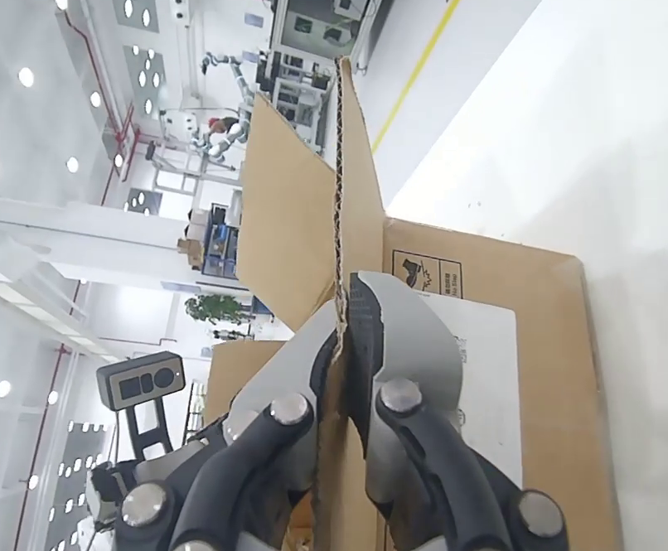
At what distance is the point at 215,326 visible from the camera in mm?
7697

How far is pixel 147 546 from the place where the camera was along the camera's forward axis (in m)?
0.060

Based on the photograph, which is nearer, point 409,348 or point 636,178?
point 409,348

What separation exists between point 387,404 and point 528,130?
0.372 metres

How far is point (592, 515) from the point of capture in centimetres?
20.5

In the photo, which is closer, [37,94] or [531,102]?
[531,102]

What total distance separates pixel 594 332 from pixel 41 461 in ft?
27.754

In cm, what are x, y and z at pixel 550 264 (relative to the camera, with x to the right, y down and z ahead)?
(14.3, -0.8, 25.6)

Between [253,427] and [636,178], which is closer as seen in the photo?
[253,427]

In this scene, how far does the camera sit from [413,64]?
2526 mm

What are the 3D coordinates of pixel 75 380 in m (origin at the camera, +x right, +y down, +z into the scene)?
(-4.815, 1.933, 7.395)

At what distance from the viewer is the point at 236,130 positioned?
5.109 m

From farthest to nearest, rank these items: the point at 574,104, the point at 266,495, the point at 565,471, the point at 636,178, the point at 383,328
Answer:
1. the point at 574,104
2. the point at 636,178
3. the point at 565,471
4. the point at 383,328
5. the point at 266,495

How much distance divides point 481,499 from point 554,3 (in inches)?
17.49

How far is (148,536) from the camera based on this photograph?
6.1cm

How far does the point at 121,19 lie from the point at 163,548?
27.388 feet

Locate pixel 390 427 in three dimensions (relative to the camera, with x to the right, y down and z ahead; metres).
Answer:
(0.011, 0.031, 0.079)

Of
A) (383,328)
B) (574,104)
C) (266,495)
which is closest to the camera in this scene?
(266,495)

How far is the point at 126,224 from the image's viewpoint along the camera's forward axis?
6.074 m

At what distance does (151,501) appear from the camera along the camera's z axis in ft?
0.213

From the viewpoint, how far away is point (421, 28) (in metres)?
2.471

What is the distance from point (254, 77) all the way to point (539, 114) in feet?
20.508

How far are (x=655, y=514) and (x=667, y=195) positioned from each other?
0.185 meters
